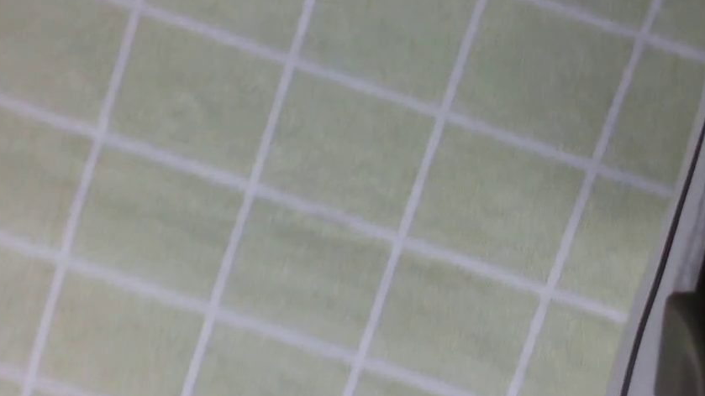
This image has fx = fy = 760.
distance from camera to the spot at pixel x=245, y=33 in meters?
Looking through the camera, the spot at pixel x=245, y=33 is about 0.224 metres away.

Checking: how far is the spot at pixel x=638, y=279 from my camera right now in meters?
The spot at pixel x=638, y=279 is at a depth of 0.223 metres.

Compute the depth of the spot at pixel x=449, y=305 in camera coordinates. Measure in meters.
Seen from the camera, the spot at pixel x=449, y=305 lies at a depth of 0.231 metres.

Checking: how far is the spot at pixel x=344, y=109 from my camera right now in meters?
The camera's distance to the spot at pixel x=344, y=109 comes out to 0.225 metres.

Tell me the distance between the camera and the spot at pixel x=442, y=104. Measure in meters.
From the viewpoint of this photo, the spot at pixel x=442, y=104 is 0.221 metres away.

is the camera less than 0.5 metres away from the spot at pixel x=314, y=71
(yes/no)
yes

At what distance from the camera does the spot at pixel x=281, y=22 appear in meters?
Along the camera's viewing axis, the spot at pixel x=281, y=22 is 0.223 metres out.

